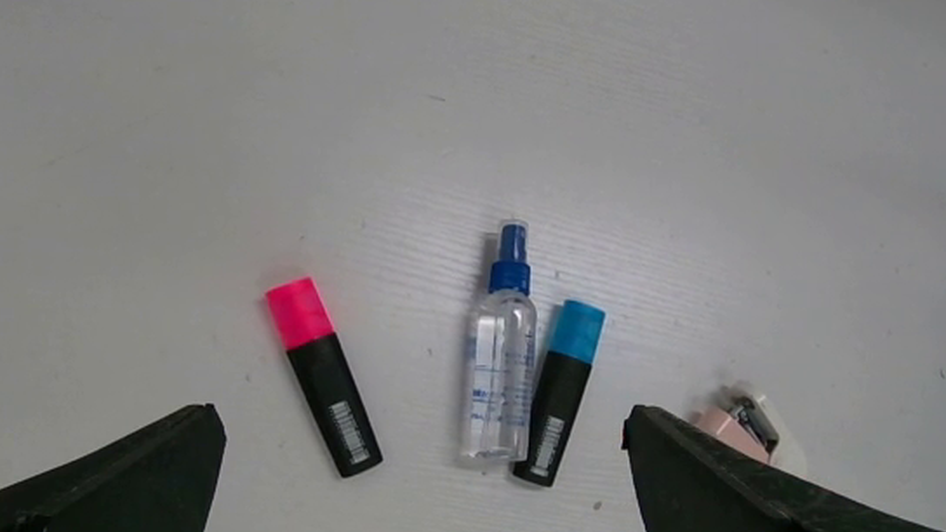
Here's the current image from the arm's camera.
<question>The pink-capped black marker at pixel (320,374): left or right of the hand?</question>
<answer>Left for the pink-capped black marker at pixel (320,374).</answer>
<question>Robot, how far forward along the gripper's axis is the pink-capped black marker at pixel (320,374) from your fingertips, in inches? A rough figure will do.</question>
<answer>Approximately 5 in.</answer>
